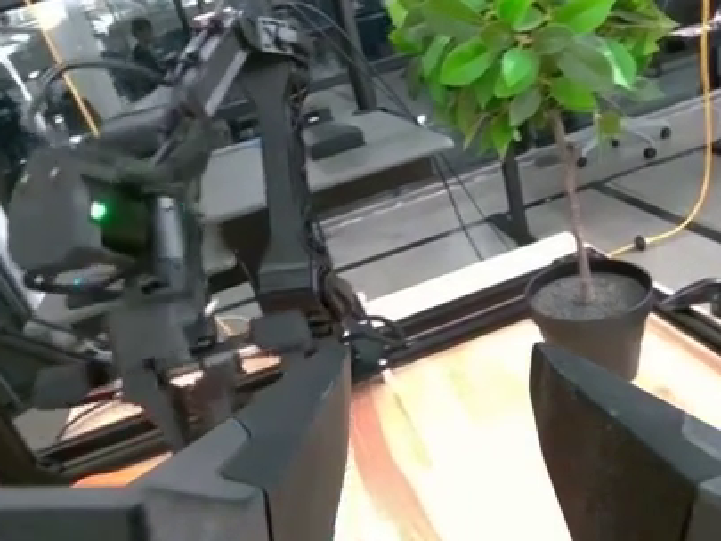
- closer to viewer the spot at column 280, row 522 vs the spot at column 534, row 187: spot at column 280, row 522
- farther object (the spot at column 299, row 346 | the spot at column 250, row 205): spot at column 250, row 205
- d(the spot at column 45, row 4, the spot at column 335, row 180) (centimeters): 322.6
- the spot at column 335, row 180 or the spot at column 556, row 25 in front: spot at column 556, row 25
